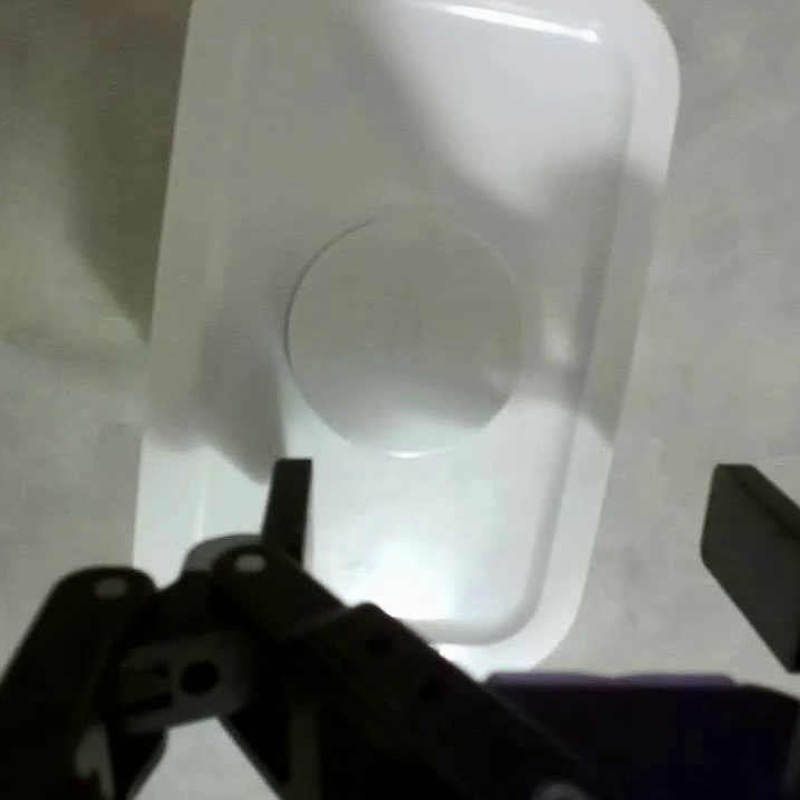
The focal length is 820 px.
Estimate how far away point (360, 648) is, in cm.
9.2
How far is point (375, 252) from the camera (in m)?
0.174
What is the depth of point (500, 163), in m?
0.176
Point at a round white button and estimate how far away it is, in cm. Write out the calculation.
Position in the image: (405, 335)
Endpoints: (298, 389), (512, 278)
Apparent size = √((512 - 298)² + (389 - 278)²) = 241 px
Real size ≈ 5.3 cm
Distance from the camera = focal length · real size / apparent size = 820 · 5.3 / 241 = 18.0 cm
